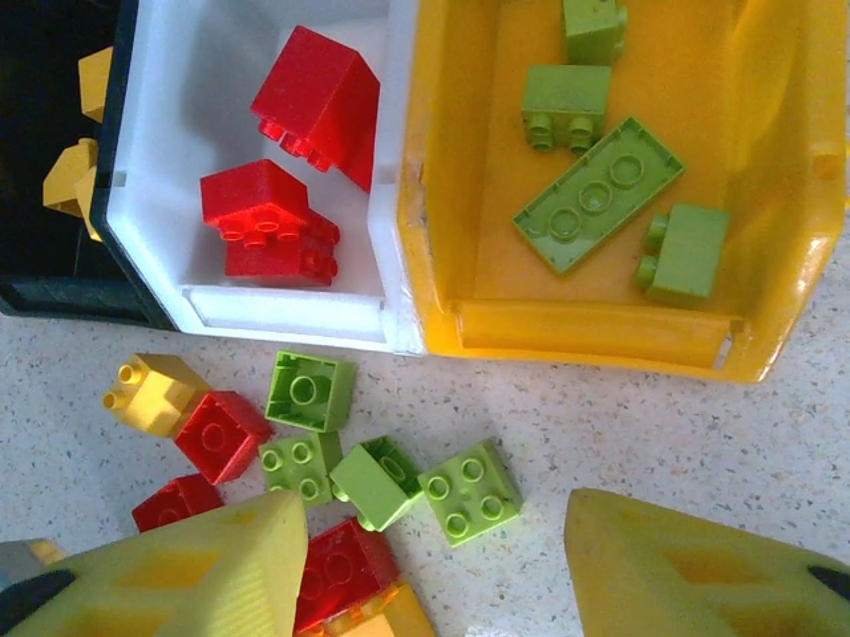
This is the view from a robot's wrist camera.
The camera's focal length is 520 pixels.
Quick one: fingertip distance to the yellow bin at x=585, y=332?
A) 18.4 cm B) 10.9 cm C) 31.1 cm
B) 10.9 cm

Figure out whether the white bin at x=286, y=308 lies left or right of the hand.
A) left B) right
A) left

How far forward is the white bin at x=286, y=308, measured from the fingertips along where the gripper points?
A) 28.2 cm B) 12.9 cm
B) 12.9 cm

